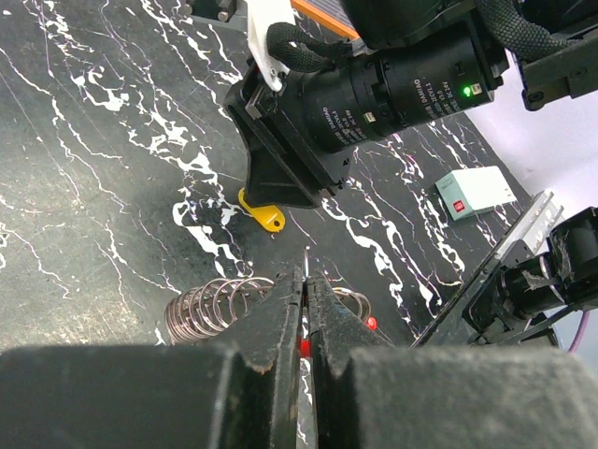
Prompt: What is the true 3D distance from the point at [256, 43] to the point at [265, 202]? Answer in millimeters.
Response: That's roughly 130 millimeters.

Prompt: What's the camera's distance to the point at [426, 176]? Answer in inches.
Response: About 20.3 inches from the camera.

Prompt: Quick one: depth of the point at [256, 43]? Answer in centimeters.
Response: Estimated at 22.7 centimeters.

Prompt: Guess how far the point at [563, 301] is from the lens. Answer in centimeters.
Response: 42.0 centimeters from the camera.

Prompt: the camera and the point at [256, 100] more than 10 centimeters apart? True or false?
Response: true

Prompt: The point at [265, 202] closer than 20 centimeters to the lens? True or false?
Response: false

